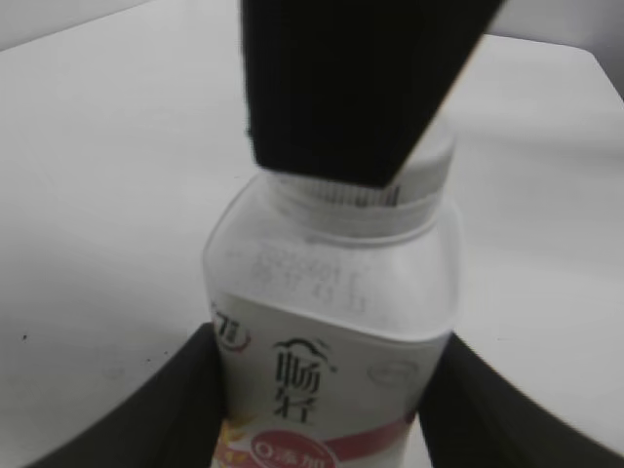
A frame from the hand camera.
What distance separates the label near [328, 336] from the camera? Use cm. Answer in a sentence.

The camera sees the label near [328, 336] at a depth of 8.5 cm.

